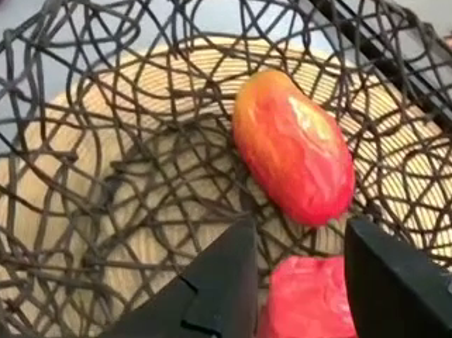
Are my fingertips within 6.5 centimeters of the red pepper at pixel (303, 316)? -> No.
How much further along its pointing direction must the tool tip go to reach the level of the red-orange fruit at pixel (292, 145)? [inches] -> 6.9 inches.
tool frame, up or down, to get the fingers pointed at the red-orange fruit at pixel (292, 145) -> Down.
